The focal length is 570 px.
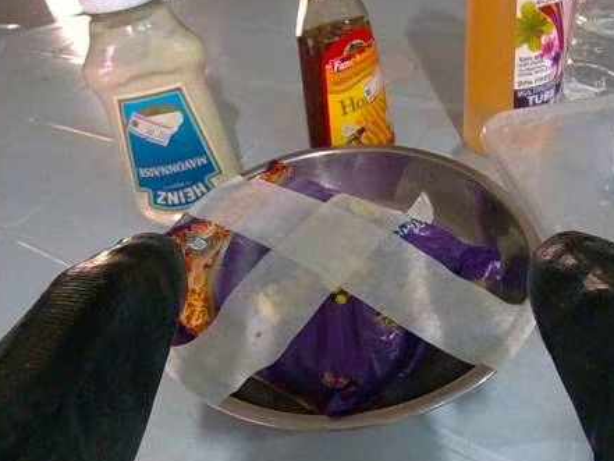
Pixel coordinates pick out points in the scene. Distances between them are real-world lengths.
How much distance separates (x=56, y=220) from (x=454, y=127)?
26.5 cm

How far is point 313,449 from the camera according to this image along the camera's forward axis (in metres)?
0.206

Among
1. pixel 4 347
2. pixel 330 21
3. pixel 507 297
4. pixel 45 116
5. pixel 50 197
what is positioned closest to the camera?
pixel 4 347

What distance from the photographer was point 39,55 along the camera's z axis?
0.651 metres

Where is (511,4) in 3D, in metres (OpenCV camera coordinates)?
(0.102, -0.113, 0.280)

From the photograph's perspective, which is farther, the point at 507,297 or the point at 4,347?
the point at 507,297

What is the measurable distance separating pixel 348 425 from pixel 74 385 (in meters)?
0.131

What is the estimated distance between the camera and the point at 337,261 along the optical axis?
23.4cm

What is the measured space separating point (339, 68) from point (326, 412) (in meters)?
0.187

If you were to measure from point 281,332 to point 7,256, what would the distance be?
0.695 feet

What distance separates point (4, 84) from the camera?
1.946 feet

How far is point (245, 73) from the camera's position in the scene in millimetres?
499

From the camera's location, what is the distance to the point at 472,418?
204 millimetres

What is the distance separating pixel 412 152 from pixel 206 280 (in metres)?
0.127

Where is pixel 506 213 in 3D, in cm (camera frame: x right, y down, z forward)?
(8.8, -0.7, 24.7)

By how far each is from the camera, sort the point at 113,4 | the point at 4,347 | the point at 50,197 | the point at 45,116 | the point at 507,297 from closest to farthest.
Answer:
the point at 4,347 → the point at 507,297 → the point at 113,4 → the point at 50,197 → the point at 45,116

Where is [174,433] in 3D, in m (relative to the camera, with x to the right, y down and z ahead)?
(-0.051, 0.079, 0.222)

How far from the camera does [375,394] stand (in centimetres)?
19.5

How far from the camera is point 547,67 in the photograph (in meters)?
0.295

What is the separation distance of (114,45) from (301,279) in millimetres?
143

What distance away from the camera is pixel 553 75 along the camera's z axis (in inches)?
11.82

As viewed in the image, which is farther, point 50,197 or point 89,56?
point 50,197
